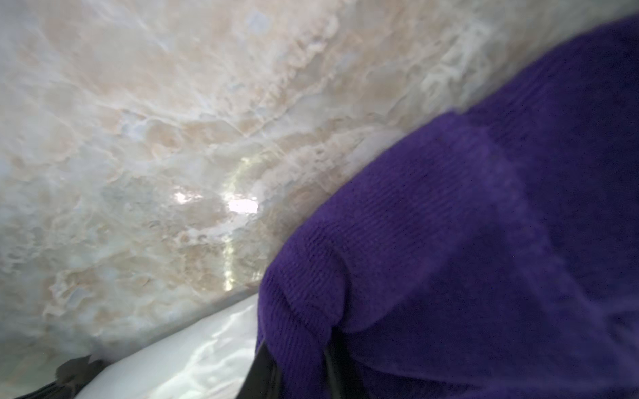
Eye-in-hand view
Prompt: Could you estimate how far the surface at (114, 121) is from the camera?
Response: The distance between the lens and the surface at (114, 121) is 7.3 cm.

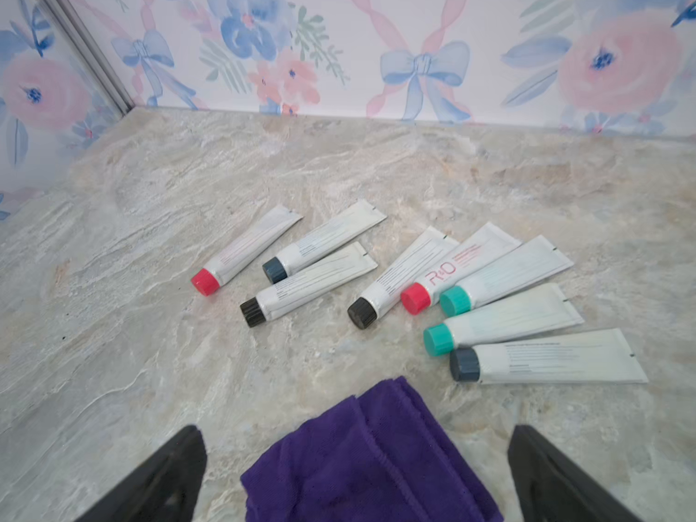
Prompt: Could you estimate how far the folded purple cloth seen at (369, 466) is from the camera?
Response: The distance between the lens and the folded purple cloth seen at (369, 466) is 25.7 cm.

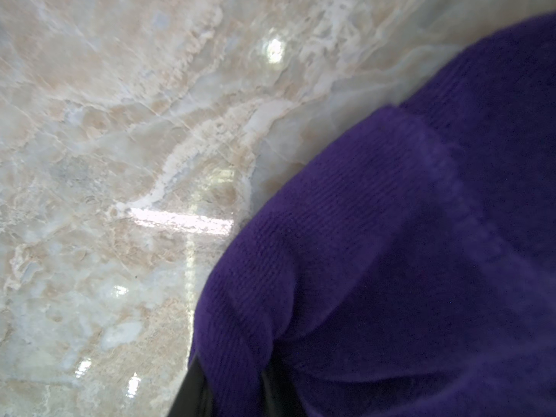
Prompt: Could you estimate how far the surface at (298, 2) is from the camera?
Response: The distance between the lens and the surface at (298, 2) is 8.0 cm.

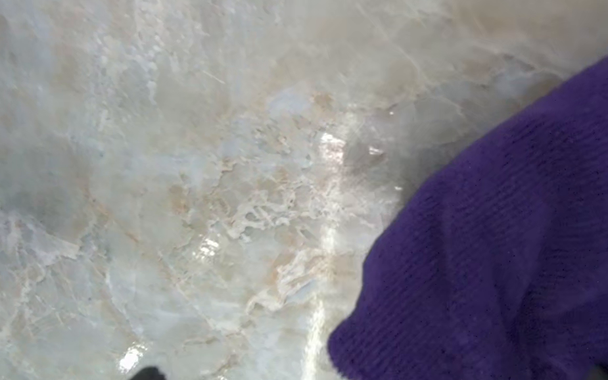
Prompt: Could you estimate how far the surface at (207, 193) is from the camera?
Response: The distance between the lens and the surface at (207, 193) is 15.9 cm.

